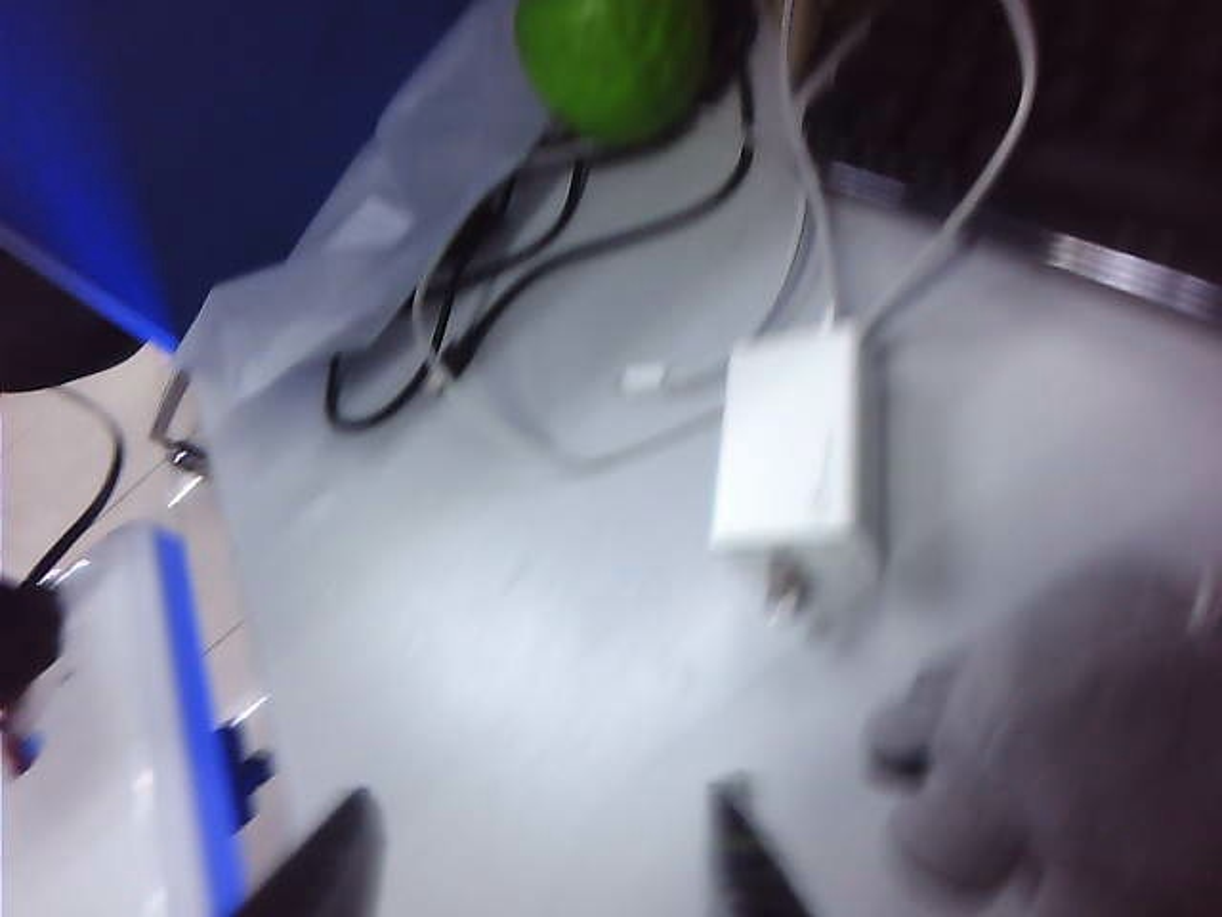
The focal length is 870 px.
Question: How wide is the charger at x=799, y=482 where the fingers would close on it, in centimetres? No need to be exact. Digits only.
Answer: 5

